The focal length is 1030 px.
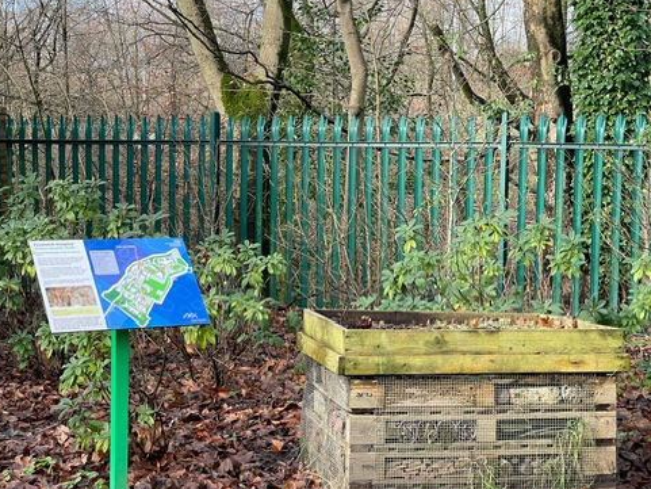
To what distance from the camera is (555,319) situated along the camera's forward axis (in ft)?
18.0

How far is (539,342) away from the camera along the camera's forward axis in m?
4.93

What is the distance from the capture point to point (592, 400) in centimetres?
503

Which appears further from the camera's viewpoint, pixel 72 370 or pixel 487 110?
pixel 487 110

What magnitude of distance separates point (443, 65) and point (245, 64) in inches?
162

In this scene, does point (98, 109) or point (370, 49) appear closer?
point (370, 49)

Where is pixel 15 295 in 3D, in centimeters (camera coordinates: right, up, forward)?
(-212, -35, 713)

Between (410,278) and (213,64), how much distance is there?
20.2ft

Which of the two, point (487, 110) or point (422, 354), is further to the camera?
point (487, 110)

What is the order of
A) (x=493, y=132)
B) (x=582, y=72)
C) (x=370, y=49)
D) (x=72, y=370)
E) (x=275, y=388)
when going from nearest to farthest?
(x=72, y=370) → (x=275, y=388) → (x=493, y=132) → (x=582, y=72) → (x=370, y=49)

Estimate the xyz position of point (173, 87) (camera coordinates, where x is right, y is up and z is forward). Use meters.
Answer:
(-2.91, 3.01, 19.99)

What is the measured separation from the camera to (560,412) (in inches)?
197

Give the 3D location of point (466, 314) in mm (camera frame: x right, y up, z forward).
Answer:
(791, -395, 5784)

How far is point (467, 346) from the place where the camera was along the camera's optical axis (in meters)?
4.93

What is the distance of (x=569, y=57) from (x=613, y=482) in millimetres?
7424

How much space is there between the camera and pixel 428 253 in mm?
7056

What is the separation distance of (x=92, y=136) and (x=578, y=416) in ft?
22.7

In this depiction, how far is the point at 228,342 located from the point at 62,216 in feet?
4.94

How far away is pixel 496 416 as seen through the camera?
4.95 m

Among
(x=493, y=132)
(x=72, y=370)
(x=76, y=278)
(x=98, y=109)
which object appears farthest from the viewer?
(x=98, y=109)

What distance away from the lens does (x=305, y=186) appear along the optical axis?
28.8 ft

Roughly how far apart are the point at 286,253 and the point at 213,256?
2.89 meters

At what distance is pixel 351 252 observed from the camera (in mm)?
9271
